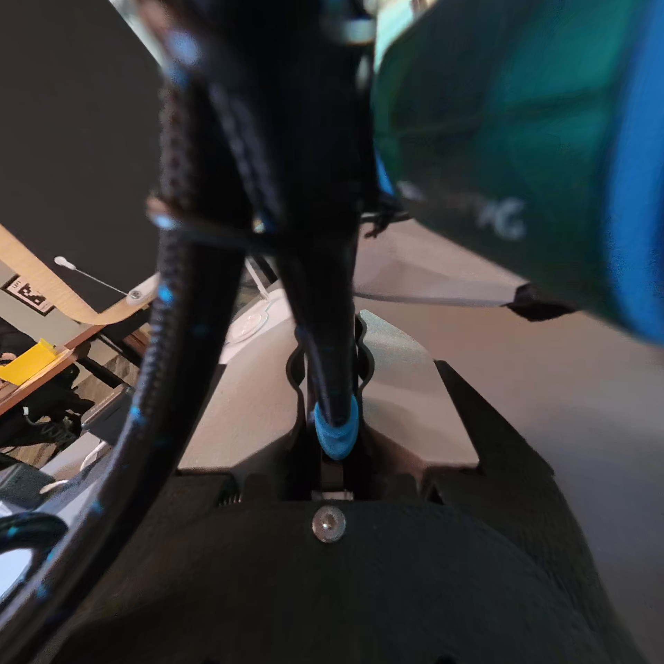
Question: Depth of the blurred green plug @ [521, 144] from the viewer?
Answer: about 28 mm

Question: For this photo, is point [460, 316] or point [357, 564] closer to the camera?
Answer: point [357, 564]

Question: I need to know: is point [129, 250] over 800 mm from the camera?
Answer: no

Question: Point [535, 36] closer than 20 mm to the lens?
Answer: no

